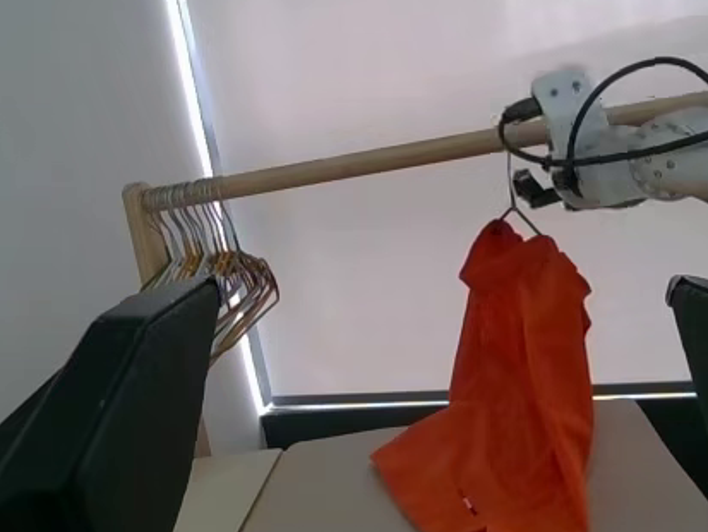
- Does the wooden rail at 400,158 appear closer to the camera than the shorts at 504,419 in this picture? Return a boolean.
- false
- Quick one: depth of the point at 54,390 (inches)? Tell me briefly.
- The camera sees the point at 54,390 at a depth of 2.8 in.
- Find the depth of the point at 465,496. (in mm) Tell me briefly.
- The point at 465,496 is at a depth of 590 mm.
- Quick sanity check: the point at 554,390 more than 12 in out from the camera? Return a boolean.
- true
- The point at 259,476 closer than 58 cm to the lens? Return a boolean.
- false
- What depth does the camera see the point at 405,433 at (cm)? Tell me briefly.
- Along the camera's viewing axis, the point at 405,433 is 72.1 cm out.
